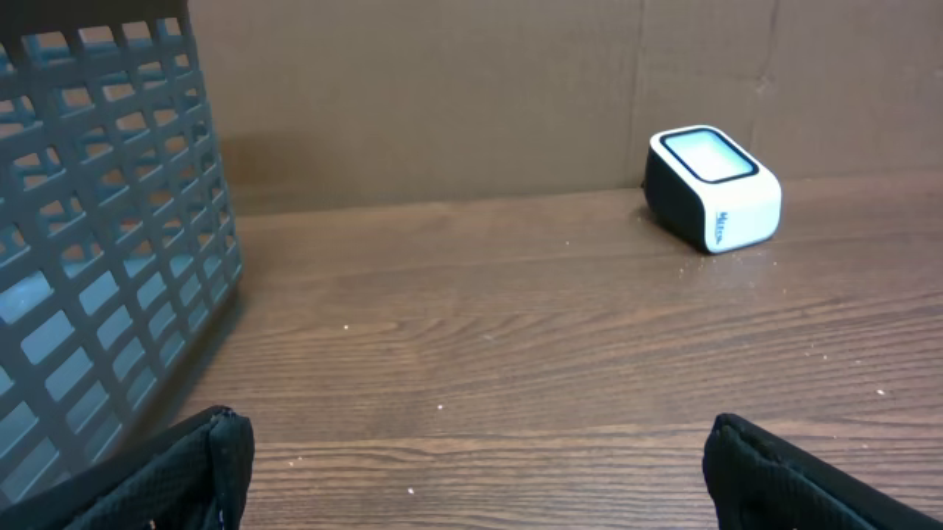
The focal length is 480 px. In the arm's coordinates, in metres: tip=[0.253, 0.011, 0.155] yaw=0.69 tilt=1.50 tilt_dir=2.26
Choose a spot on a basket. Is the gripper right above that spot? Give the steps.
Basket: at (89, 252)
Where the gripper would land: below the picture
Offset right in the picture ≈ -0.205 m
Offset up in the picture ≈ 0.156 m
Picture right, in the arm's axes = (cos(yaw), sin(yaw)) = (cos(0.69), sin(0.69)) = (0.771, 0.637)
Picture up, in the arm's axes = (-sin(yaw), cos(yaw)) = (-0.637, 0.771)
Move = offset right · picture right + offset up · picture up = -0.205 · (0.771, 0.637) + 0.156 · (-0.637, 0.771) = (-0.257, -0.010) m
New position = tip + move = (0.253, 0.011) + (-0.257, -0.010) = (-0.004, 0.001) m
Length of the move = √((-0.257)² + (-0.010)²) = 0.257 m
Lined up (within 0.02 m)? 0.257 ≥ 0.02, so no
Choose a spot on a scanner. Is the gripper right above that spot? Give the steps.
Scanner: at (713, 187)
Where the gripper would land: below the picture
Offset right in the picture ≈ 0.217 m
Offset up in the picture ≈ 0.347 m
Picture right, in the arm's axes = (cos(yaw), sin(yaw)) = (cos(0.69), sin(0.69)) = (0.771, 0.637)
Picture up, in the arm's axes = (-sin(yaw), cos(yaw)) = (-0.637, 0.771)
Move = offset right · picture right + offset up · picture up = 0.217 · (0.771, 0.637) + 0.347 · (-0.637, 0.771) = (-0.054, 0.406) m
New position = tip + move = (0.253, 0.011) + (-0.054, 0.406) = (0.199, 0.417) m
Length of the move = √((-0.054)² + 0.406²) = 0.410 m
Lined up (within 0.02 m)? 0.410 ≥ 0.02, so no
